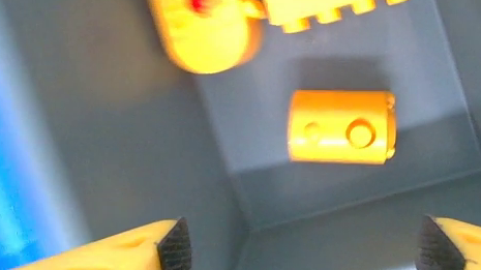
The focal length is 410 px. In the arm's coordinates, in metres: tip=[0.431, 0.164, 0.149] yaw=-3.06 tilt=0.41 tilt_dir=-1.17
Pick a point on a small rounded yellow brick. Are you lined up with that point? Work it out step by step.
Small rounded yellow brick: at (341, 127)
Spot straight below the gripper: (329, 152)
Offset right in the image ≈ 0.006 m
Offset up in the image ≈ 0.011 m
Image right, in the arm's axes = (cos(yaw), sin(yaw)) = (cos(-3.06), sin(-3.06)) = (-0.997, -0.082)
Image up, in the arm's axes = (-sin(yaw), cos(yaw)) = (0.082, -0.997)
Move = offset right × image right + offset up × image up = 0.006 × (-0.997, -0.082) + 0.011 × (0.082, -0.997) = (-0.005, -0.011) m
Target = tip + move = (0.431, 0.164) + (-0.005, -0.011) = (0.426, 0.153) m
Length of the move = √((-0.005)² + (-0.011)²) = 0.012 m
Lined up (within 0.02 m)? 0.012 < 0.02, so yes
